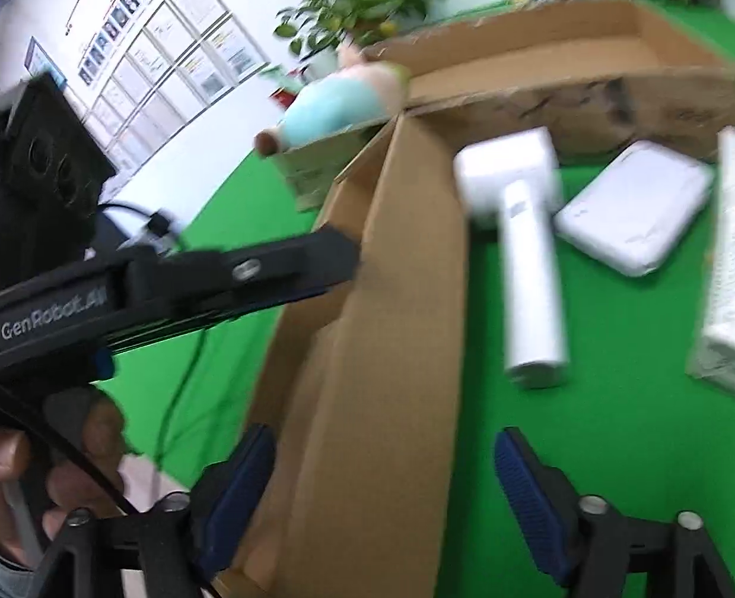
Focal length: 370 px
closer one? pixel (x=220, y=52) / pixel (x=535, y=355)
Pixel (x=535, y=355).
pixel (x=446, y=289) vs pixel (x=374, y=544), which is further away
Pixel (x=446, y=289).
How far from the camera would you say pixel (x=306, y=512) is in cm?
9 centimeters.
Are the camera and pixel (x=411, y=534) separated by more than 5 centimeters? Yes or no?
Yes.
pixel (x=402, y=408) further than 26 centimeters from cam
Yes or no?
No.
